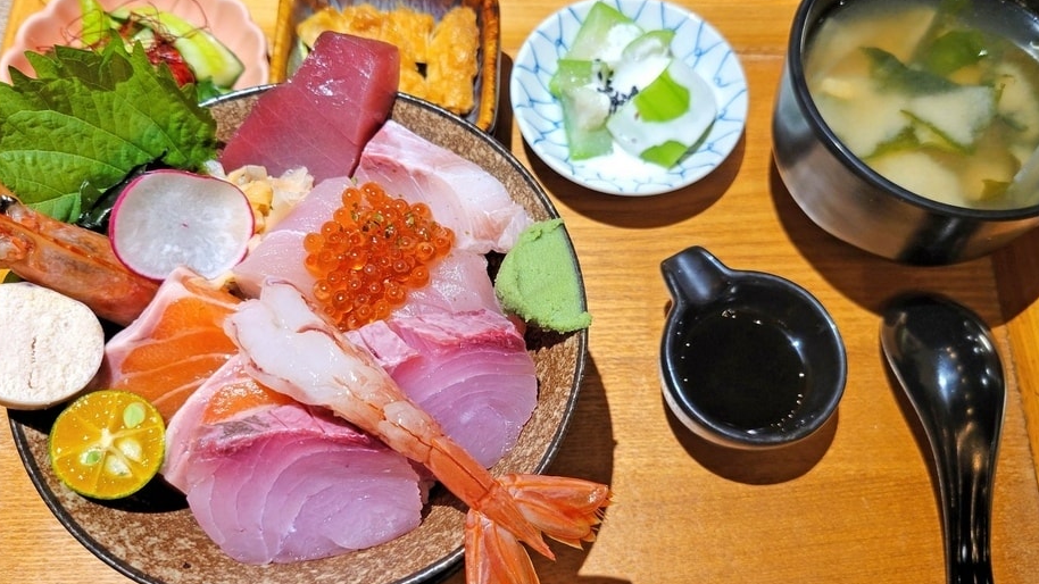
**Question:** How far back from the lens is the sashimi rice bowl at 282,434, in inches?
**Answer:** I'd say 12.0 in.

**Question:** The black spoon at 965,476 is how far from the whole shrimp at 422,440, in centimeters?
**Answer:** Roughly 18.7 cm in a straight line.

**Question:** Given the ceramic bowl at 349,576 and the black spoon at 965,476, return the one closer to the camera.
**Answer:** The closer one is the ceramic bowl.

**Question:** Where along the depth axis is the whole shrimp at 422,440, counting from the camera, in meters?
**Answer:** Roughly 0.300 m.

